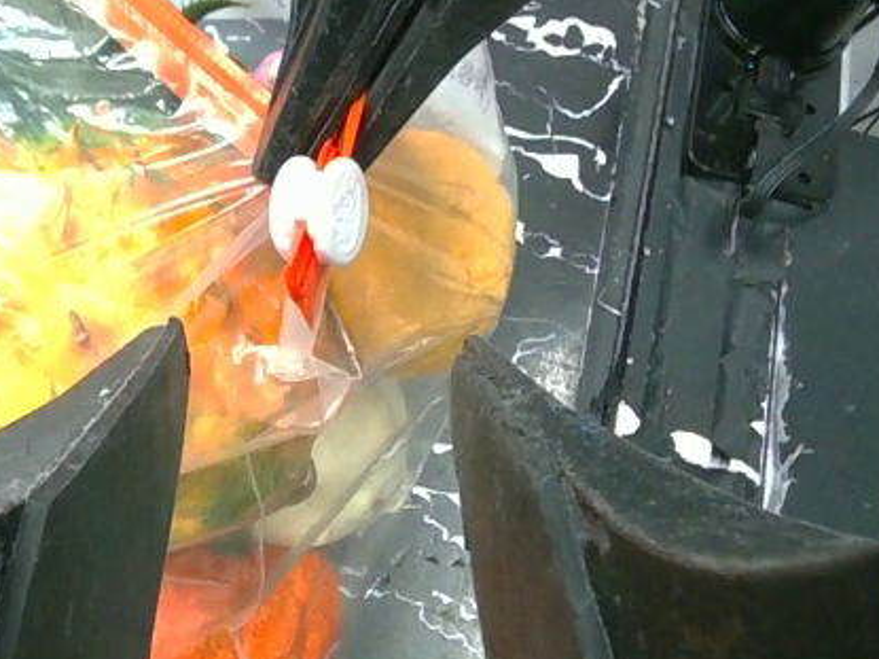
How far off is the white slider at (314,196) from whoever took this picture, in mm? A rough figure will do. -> About 127 millimeters.
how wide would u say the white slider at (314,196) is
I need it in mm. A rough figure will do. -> About 14 millimeters.
